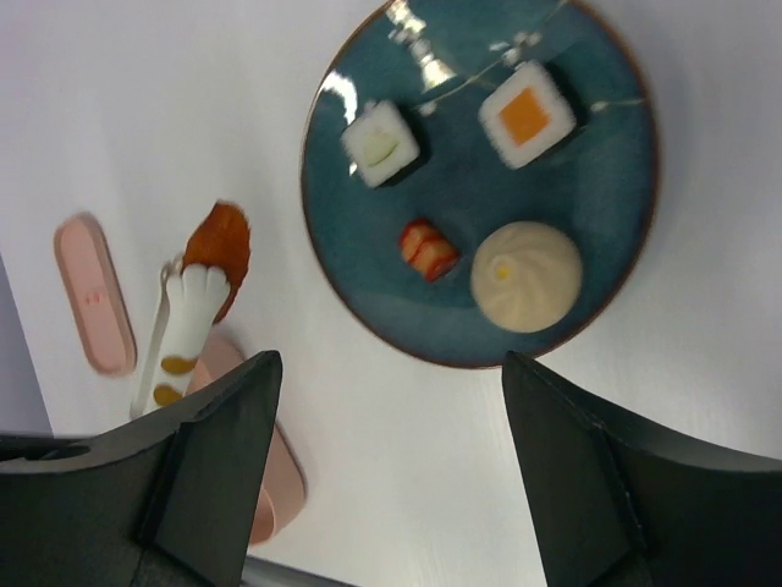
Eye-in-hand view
How distant is the food near x=526, y=281 from the gripper fingertips? (in centimeters) A rough figure will do. Format: JSON
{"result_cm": 11}

How far must I translate sideways so my jaws align with the dark teal plate near x=590, y=188? (in centimeters) A rough figure will do. Format: JSON Positive means right.
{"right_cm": 10}

Compute the distance along the gripper's forward axis from the finger tips to the dark teal plate near x=590, y=188. (in centimeters) A rough figure will do. Format: JSON
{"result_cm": 12}

